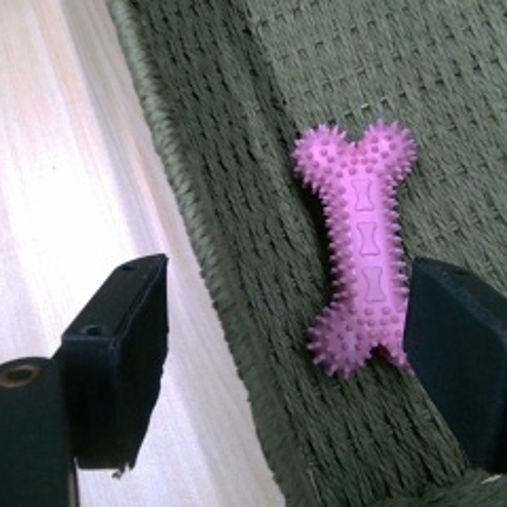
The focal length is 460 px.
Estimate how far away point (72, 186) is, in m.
0.260
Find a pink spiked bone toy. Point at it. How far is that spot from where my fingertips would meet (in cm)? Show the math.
Where the fingertips would meet: pixel (278, 280), depth: about 11.2 cm
Pink spiked bone toy: pixel (353, 174), depth: about 20.8 cm
Forward = object depth - fingertip depth = 20.8 - 11.2 = 9.6 cm
Right of the fingertips: about 4.2 cm
Down from the fingertips: about -4.2 cm
Total distance = sqrt(forward^2 + right^2 + down^2) = sqrt(9.6^2 + 4.2^2 + (-4.2)^2) = 11.3 cm
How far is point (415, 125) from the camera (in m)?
0.239
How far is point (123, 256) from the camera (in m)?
0.249
